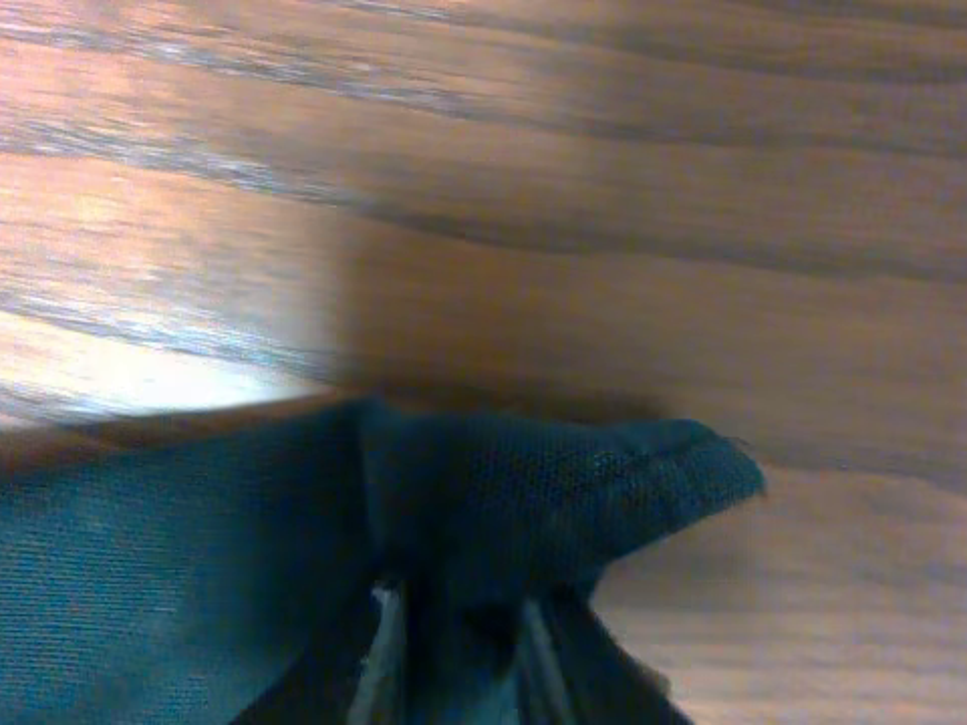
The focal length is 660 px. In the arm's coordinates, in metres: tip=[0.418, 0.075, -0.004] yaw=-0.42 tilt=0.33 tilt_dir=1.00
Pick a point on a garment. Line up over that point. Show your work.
Garment: at (113, 591)
Going straight down, the gripper lands at: (457, 599)
Error right in the image ≈ -0.051 m
Error up in the image ≈ -0.001 m
Image right, in the arm's axes = (cos(yaw), sin(yaw)) = (cos(-0.42), sin(-0.42)) = (0.913, -0.408)
Image up, in the arm's axes = (-sin(yaw), cos(yaw)) = (0.408, 0.913)
Move = error right · image right + error up · image up = -0.051 · (0.913, -0.408) + (-0.001) · (0.408, 0.913) = (-0.047, 0.020) m
New position = tip + move = (0.418, 0.075) + (-0.047, 0.020) = (0.371, 0.095) m
Distance to move = √((-0.047)² + 0.020²) = 0.051 m
Already lined up (within 0.02 m)? 0.051 ≥ 0.02, so no
